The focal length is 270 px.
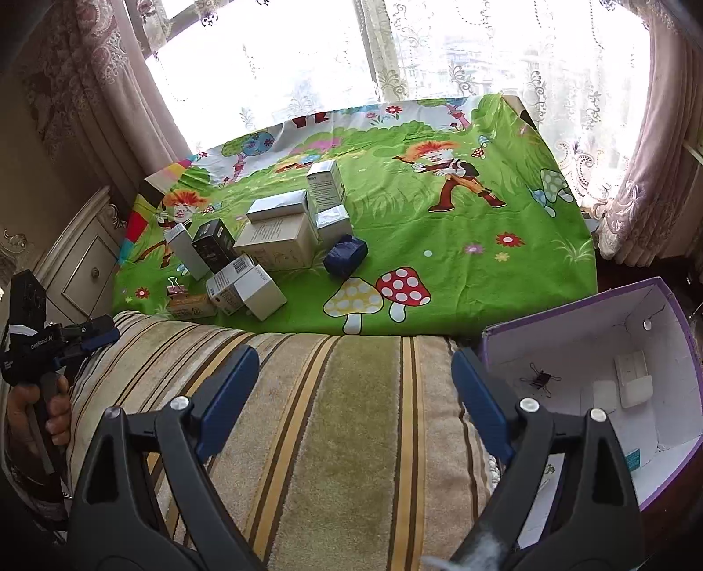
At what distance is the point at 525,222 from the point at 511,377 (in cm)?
20.3

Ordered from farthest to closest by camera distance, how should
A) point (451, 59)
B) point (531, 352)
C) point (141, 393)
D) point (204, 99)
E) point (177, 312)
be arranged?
point (204, 99)
point (451, 59)
point (177, 312)
point (531, 352)
point (141, 393)

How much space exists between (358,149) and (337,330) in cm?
44.0

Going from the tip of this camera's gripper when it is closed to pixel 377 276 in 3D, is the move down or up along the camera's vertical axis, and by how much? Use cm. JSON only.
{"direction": "up", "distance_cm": 3.3}

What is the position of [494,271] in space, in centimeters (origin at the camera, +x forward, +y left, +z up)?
(27.3, -15.3, 0.2)

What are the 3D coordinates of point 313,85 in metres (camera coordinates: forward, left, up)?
(0.631, 0.121, 0.532)

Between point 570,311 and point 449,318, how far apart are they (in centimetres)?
14.0

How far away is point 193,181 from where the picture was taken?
0.615 metres

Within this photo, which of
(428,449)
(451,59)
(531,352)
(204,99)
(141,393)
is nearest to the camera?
(428,449)

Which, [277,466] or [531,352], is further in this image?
[531,352]

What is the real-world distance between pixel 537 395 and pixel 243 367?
33.0 centimetres

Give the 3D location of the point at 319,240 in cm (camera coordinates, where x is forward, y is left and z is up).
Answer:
(37.0, 5.1, 4.5)

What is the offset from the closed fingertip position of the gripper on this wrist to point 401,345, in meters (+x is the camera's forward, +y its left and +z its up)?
(0.088, -0.037, -0.024)

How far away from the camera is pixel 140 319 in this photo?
28.5 cm

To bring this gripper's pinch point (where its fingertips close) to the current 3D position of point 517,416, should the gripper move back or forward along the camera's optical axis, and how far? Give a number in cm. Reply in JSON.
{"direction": "back", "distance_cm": 6.6}

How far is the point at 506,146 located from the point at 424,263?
30.3 cm

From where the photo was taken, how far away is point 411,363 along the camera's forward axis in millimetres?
193

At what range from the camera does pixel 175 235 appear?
0.327m

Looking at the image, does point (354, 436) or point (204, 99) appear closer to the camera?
point (354, 436)

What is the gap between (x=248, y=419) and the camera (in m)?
0.144

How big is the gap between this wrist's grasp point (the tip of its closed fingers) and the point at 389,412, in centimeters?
5.6

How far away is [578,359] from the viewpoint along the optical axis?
0.259 m

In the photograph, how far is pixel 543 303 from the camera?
0.230 m

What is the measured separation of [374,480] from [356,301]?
0.196m

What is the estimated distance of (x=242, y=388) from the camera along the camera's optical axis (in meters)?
0.091

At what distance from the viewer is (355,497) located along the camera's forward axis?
100 mm
